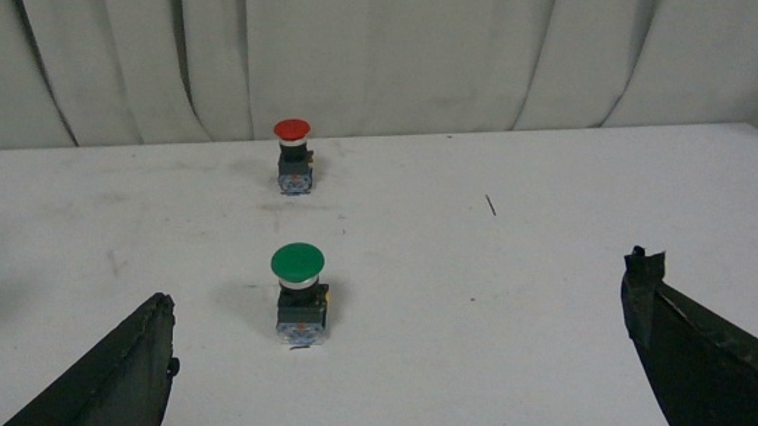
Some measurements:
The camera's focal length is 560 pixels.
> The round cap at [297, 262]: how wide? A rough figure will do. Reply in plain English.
The physical width of the round cap at [297, 262] comes out to 0.04 m.
